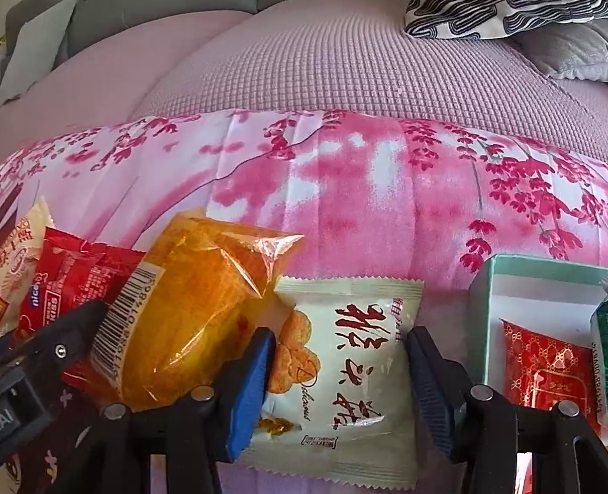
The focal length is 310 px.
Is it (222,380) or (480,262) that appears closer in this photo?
(222,380)

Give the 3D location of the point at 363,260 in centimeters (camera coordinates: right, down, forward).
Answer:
(2.8, 0.6, 14.4)

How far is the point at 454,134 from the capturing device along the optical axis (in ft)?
0.629

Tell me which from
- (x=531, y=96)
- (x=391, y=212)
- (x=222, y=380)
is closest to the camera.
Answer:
(x=222, y=380)

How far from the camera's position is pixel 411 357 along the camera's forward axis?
101mm

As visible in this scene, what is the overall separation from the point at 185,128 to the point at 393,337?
0.217 meters

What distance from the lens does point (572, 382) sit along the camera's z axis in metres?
0.081

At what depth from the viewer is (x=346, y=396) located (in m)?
0.097

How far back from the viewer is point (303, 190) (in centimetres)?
17.2

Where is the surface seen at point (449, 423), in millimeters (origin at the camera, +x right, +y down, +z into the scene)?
(36, 46, 64)

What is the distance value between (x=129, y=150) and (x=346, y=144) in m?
0.178

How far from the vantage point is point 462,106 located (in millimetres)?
219

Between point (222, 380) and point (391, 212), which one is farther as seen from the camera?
point (391, 212)

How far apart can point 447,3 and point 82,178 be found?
16.43 inches

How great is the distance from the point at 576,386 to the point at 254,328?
0.138 m

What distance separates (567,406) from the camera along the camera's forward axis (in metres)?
0.053

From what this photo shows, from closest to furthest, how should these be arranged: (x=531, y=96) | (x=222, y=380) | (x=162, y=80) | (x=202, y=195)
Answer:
(x=222, y=380)
(x=202, y=195)
(x=531, y=96)
(x=162, y=80)

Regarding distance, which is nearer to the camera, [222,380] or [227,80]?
[222,380]

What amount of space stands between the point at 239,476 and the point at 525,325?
14.0 cm

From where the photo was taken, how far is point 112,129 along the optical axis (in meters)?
0.263

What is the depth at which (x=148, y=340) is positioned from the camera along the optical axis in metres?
0.093

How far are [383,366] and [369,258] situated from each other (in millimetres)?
56

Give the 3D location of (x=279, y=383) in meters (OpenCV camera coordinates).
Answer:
(-0.009, 0.047, 0.100)
